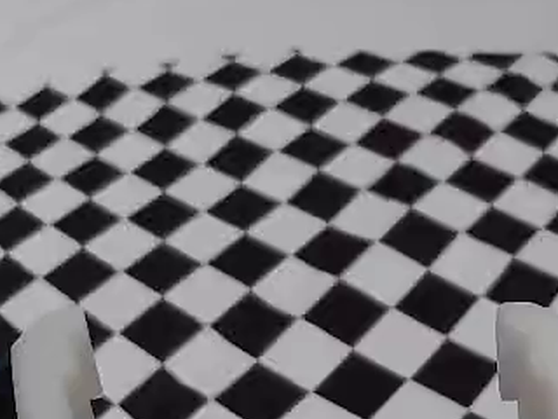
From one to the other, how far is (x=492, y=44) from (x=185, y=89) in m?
0.14

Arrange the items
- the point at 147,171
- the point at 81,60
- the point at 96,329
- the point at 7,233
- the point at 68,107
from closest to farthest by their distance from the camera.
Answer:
the point at 96,329
the point at 7,233
the point at 147,171
the point at 68,107
the point at 81,60

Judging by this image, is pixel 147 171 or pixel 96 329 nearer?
pixel 96 329

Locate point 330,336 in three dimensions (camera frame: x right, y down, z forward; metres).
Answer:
(0.015, 0.038, 0.285)

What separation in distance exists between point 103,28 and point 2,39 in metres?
0.06

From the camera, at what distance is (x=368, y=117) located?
0.37 meters

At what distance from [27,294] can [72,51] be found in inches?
6.38

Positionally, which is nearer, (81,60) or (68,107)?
(68,107)

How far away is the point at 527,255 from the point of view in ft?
1.00

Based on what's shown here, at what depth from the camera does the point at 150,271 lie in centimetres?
31.1

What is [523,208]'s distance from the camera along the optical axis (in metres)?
0.32

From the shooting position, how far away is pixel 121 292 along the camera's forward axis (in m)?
0.30

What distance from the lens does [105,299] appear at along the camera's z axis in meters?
0.30

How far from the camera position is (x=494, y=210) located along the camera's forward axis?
1.065 ft

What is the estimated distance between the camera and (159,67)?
1.352 ft

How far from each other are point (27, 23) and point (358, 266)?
243 millimetres

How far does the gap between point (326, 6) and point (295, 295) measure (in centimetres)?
19.5

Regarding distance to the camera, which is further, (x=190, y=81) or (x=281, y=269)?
(x=190, y=81)

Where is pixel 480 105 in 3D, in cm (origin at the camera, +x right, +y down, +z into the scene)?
(8.0, -4.1, 37.6)

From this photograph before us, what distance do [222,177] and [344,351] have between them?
0.10 m

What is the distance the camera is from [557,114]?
36.8 cm

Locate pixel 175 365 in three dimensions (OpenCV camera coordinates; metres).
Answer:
(-0.032, 0.046, 0.278)

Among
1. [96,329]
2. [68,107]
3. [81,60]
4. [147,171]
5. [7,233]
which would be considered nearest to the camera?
[96,329]
